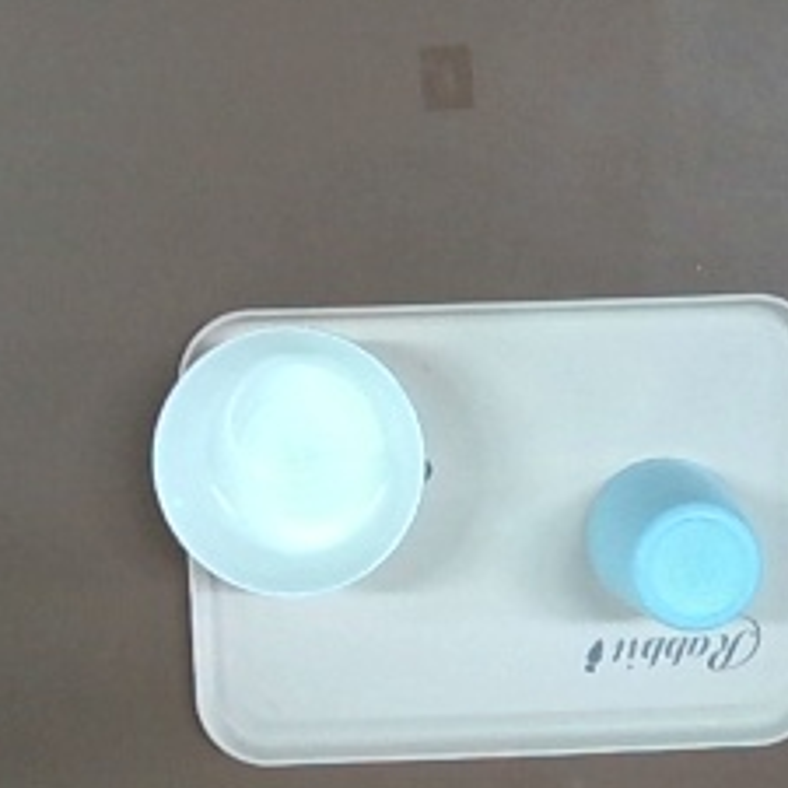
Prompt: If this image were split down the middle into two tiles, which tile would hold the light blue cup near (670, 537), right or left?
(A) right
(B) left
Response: A

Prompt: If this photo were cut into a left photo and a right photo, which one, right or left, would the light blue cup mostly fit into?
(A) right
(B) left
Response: A

